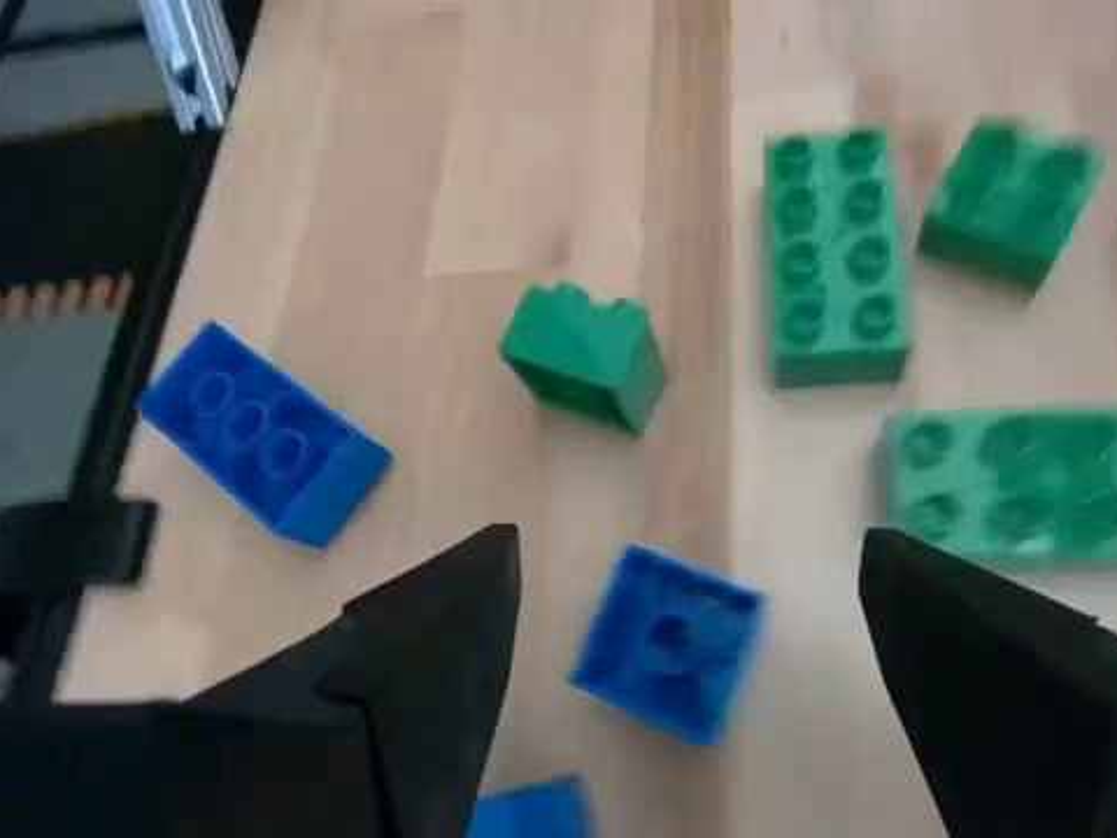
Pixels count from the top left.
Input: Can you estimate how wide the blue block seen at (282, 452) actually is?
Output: 0.032 m
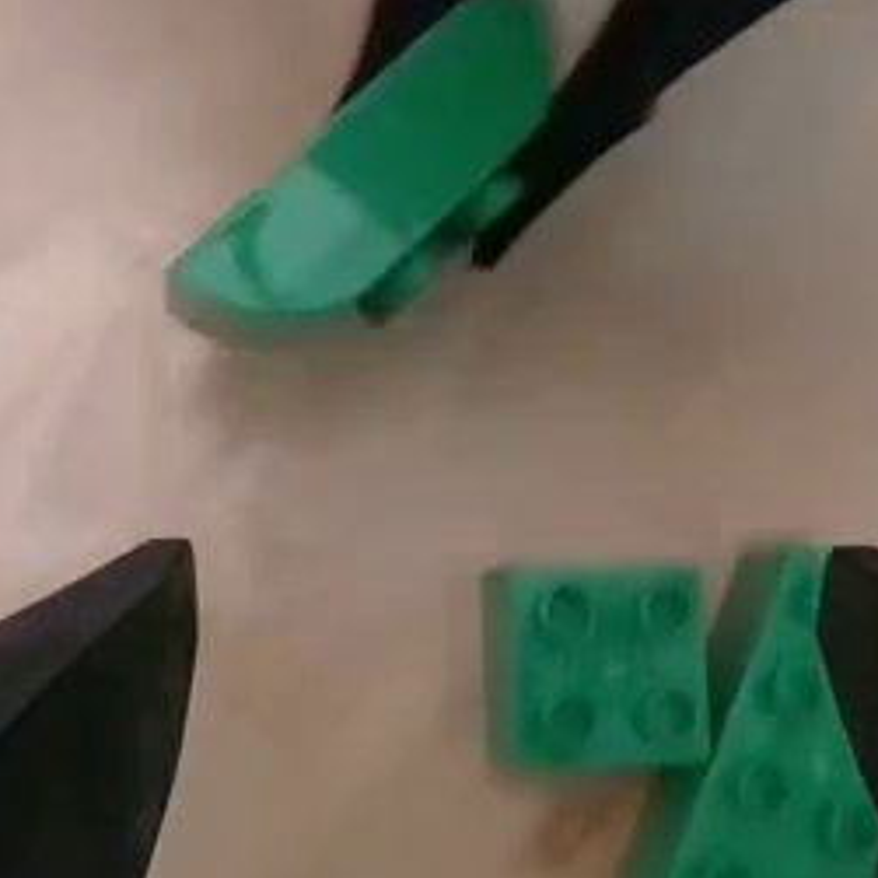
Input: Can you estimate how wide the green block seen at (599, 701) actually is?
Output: 0.034 m
